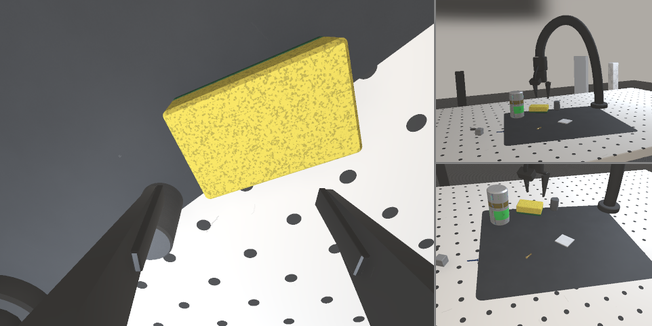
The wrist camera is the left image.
Seen from the camera, the sponge at (269, 118) lies at a depth of 124 millimeters.
The distance from the camera to pixel (43, 200) comes out to 194 millimeters.
In camera coordinates, pixel (174, 185) has a depth of 183 millimeters.
Judging by eye, pixel (287, 180) is 178 millimeters from the camera.
The picture puts pixel (109, 159) at a depth of 174 millimeters.
